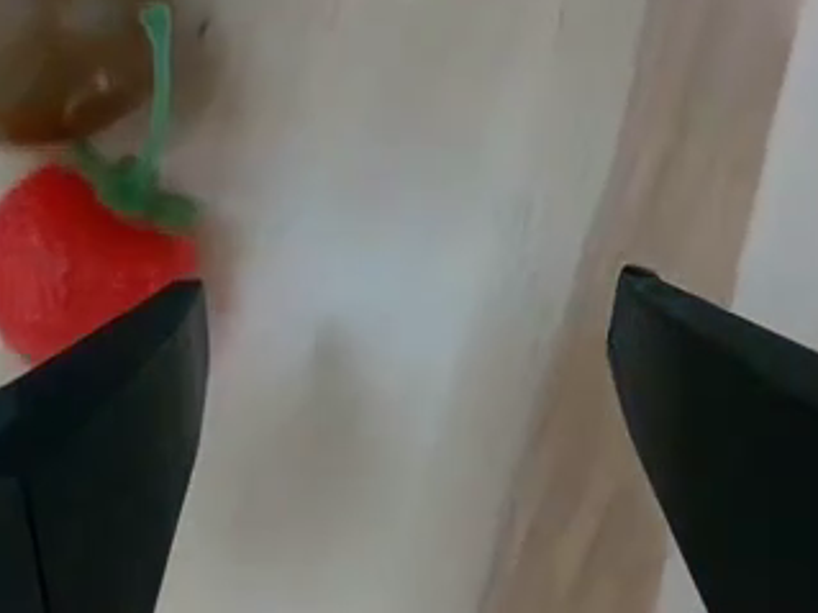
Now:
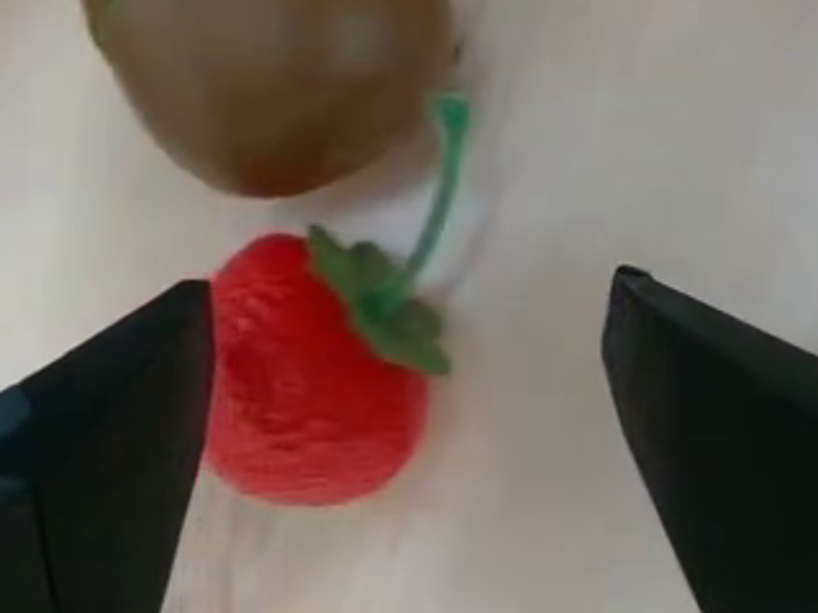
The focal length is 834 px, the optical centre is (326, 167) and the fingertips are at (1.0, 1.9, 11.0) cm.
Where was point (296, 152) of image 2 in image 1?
[45, 101]
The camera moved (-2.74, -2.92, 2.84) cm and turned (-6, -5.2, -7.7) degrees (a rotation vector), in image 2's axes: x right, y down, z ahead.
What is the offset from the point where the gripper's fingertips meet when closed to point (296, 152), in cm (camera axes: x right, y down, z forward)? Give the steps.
Match in image 1: (45, 101)
Lens distortion: small
Without the rotation = (45, 101) rotated by (6, 5.2, 7.7) degrees = (140, -17)
Parallax in y = -17 - 152 = -169 px
Pixels from centre = -17 - 167 = -184 px
Depth = (focal length × move down - pixels from centre × move ahead) / parallax = (834 × (-2.92) - (-184) × 2.84) / (-169) = (-2435.28 - (-522.56)) / (-169) = -1912.72 / (-169) = 11.3 cm
Right of the camera = (x - centre x) × depth / focal length = (296 - 326) × 11.3 / 834 = -0.4 cm
Down from the camera = (y - centre y) × depth / focal length = (152 - 167) × 11.3 / 834 = -0.2 cm
From the fingertips = (right, down, depth) - fingertips = (-0.4, -0.2, 11.3) - (1.0, 1.9, 11.0) = (-1.4, -2.1, 0.3) cm
Is that point where the fingertips would close? no
